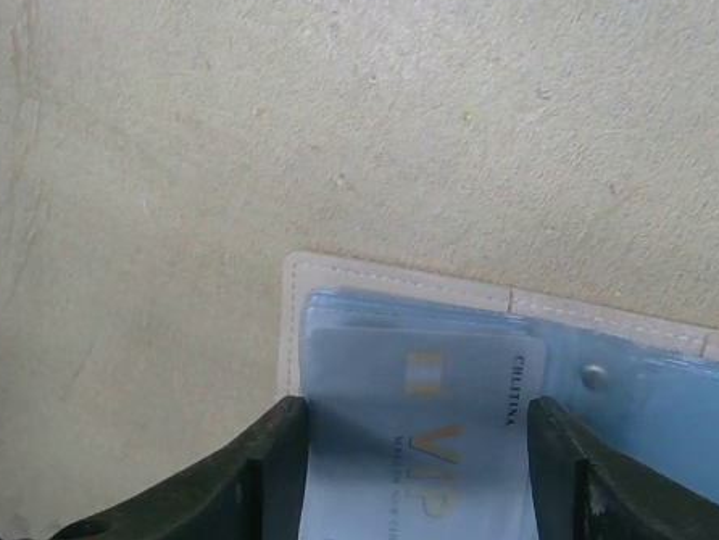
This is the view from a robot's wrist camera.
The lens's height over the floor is 0.141 m.
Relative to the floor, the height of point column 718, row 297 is 0.000 m.
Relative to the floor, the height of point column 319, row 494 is 0.016 m.
